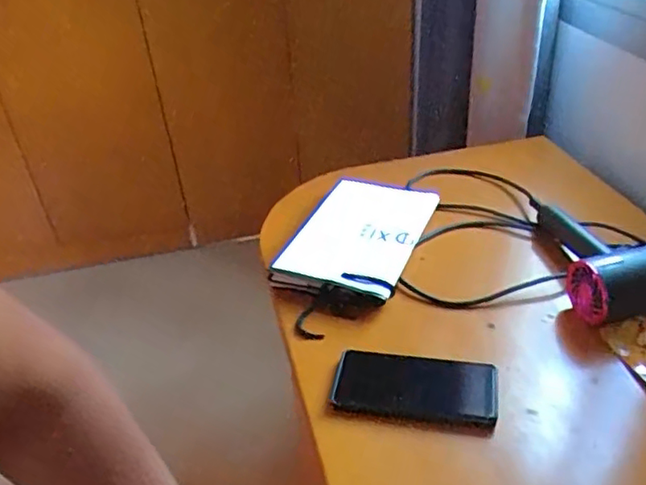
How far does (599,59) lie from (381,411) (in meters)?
0.760

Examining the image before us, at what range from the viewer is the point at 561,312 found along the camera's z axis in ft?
2.128

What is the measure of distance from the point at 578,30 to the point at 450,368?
25.74 inches

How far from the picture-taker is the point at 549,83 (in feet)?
3.747

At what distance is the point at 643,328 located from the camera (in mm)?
613

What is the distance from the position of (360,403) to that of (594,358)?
0.250 meters

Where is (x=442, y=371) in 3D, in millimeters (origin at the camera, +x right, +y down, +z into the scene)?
(121, 130, 586)

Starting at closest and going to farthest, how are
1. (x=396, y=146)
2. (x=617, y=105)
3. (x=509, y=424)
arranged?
(x=509, y=424) < (x=617, y=105) < (x=396, y=146)

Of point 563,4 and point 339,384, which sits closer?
point 339,384

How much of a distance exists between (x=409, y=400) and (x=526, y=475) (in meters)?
0.125

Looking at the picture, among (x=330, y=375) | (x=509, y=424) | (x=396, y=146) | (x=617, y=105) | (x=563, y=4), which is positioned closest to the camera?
(x=509, y=424)

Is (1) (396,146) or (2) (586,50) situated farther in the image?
(1) (396,146)

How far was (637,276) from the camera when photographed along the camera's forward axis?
61.8cm

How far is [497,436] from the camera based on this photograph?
0.531 m

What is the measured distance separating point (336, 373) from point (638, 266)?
1.122 feet

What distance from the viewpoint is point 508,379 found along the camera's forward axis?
0.590m

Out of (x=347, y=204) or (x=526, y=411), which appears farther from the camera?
(x=347, y=204)

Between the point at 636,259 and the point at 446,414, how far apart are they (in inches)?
10.49

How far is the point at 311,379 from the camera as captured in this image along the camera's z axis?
60.5cm

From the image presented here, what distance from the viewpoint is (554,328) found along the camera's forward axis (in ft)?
2.094

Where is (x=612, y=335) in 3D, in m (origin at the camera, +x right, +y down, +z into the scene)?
(0.312, 0.100, 0.617)

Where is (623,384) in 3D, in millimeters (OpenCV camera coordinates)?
(295, 139, 562)

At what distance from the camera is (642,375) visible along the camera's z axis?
56.6cm
